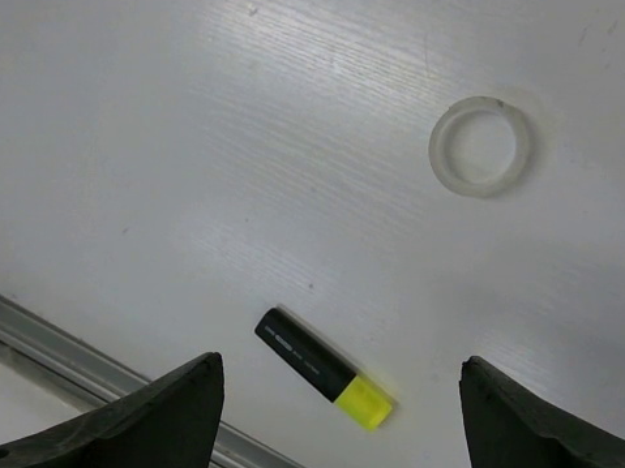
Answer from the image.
Prompt: If the hand keeps moving straight where it points, how far until the fingertips are level with the yellow highlighter seen at (322, 372)? Roughly is fine. Tell me briefly.
Response: Roughly 10 cm.

Prompt: Is the tool tip left of the yellow highlighter seen at (322, 372)?
Response: Nope.

